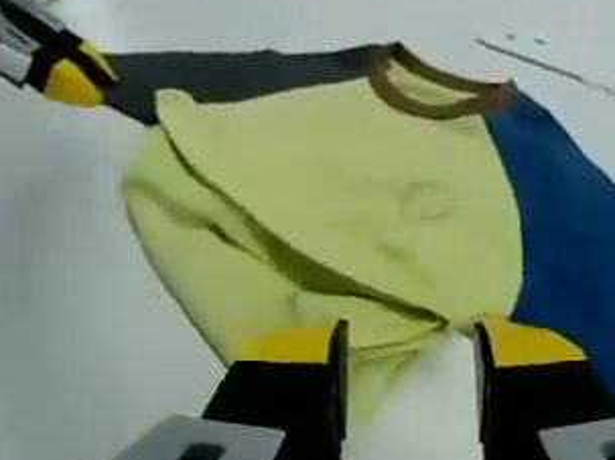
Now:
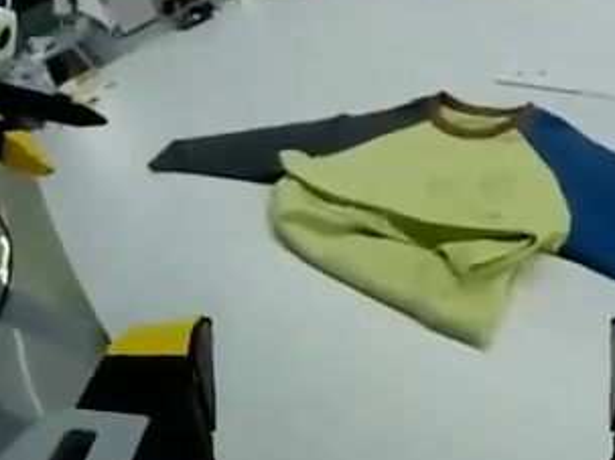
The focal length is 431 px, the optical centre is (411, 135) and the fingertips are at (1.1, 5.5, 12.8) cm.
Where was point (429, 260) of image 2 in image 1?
[281, 304]
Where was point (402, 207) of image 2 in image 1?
[266, 211]
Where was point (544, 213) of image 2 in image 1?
[483, 269]
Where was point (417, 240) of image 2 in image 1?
[278, 266]
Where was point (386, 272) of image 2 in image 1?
[220, 305]
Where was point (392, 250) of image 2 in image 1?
[244, 271]
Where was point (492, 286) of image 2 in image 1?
[361, 378]
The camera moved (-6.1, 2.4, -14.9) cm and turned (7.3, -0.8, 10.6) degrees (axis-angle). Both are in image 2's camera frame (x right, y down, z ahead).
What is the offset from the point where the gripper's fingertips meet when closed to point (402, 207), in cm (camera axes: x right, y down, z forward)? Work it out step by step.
Match in image 1: (266, 211)
Lens distortion: small
Without the rotation = (266, 211) rotated by (-7.3, 0.8, -10.6) degrees = (290, 294)
Parallax in x = 290 − 402 = -112 px
Pixels from centre = 290 − 411 = -121 px
Depth = (focal length × move right − pixels from centre × move ahead) ÷ parallax = (431 × (-6.1) − (-121) × (-14.9)) ÷ (-112) = (-2629.1 − 1802.9) ÷ (-112) = -4432 ÷ (-112) = 39.6 cm
Right of the camera ≈ -0.8 cm
Down from the camera ≈ 6.8 cm
Offset = (right, down, depth) − fingertips = (-0.8, 6.8, 39.6) − (1.1, 5.5, 12.8) = (-1.9, 1.3, 26.8) cm
If I closed now, would that point be between the fingertips? no
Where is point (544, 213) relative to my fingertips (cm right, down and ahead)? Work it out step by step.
Match in image 1: (483, 269)
Lens distortion: small
Without the rotation = (483, 269) rotated by (-7.3, 0.8, -10.6) degrees = (523, 315)
Parallax in y = 315 − 213 = 102 px
Pixels from centre = 315 − 135 = 180 px
Depth = (focal length × move down − pixels from centre × move ahead) ÷ parallax = (431 × 2.4 − 180 × (-14.9)) ÷ 102 = (1034.4 − (-2682)) ÷ 102 = 3716.4 ÷ 102 = 36.4 cm
Right of the camera ≈ 11.8 cm
Down from the camera ≈ 7.0 cm
Offset = (right, down, depth) − fingertips = (11.8, 7.0, 36.4) − (1.1, 5.5, 12.8) = (10.7, 1.5, 23.6) cm
If I closed now, would that point be between the fingertips? no
